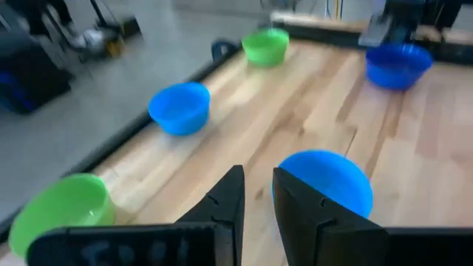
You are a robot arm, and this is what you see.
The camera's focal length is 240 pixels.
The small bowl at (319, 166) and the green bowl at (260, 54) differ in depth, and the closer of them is the small bowl.
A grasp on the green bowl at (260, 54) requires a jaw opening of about eleven centimetres.
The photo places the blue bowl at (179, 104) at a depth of fifty-one centimetres.
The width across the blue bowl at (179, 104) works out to twelve centimetres.
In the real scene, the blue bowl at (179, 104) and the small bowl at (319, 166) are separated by thirty-two centimetres, point to point.
